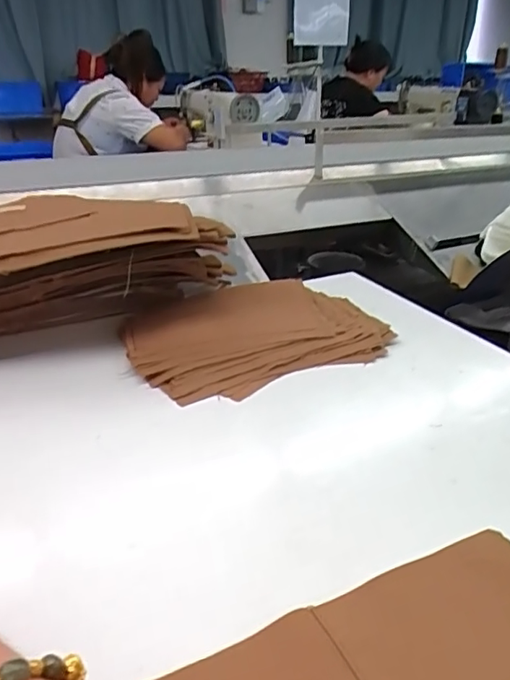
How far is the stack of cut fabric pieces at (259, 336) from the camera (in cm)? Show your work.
Edge pixels: (136, 374), (367, 313)
Actual size ≈ 24.8 cm
Size in pixels = sqrt((367 - 136)^2 + (374 - 313)^2) = 239 px
Focal length ≈ 530 px
Depth = focal length * actual size / size in pixels = 530 * 24.8 / 239 = 55.0 cm
